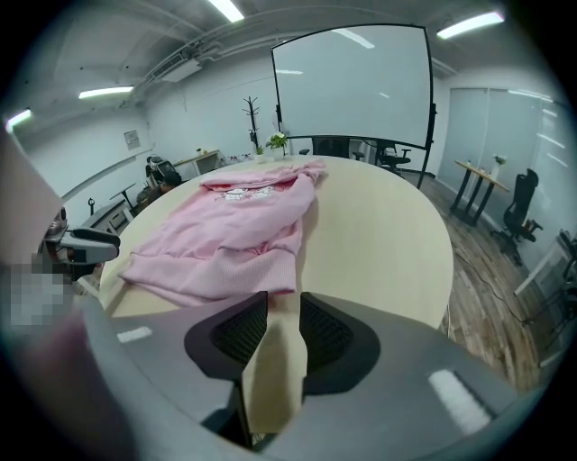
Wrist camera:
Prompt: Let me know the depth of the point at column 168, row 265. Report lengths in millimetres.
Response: 148 mm.

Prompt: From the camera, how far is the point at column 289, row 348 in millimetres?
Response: 96 mm.

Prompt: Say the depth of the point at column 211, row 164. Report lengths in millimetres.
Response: 3230 mm.

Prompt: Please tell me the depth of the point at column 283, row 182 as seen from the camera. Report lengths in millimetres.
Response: 353 mm.

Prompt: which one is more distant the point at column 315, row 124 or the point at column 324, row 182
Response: The point at column 315, row 124.

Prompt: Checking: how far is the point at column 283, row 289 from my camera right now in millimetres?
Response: 127 mm.

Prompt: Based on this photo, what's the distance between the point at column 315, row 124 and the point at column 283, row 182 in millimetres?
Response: 969 mm.

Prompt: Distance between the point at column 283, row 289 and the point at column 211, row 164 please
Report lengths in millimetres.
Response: 4084 mm.

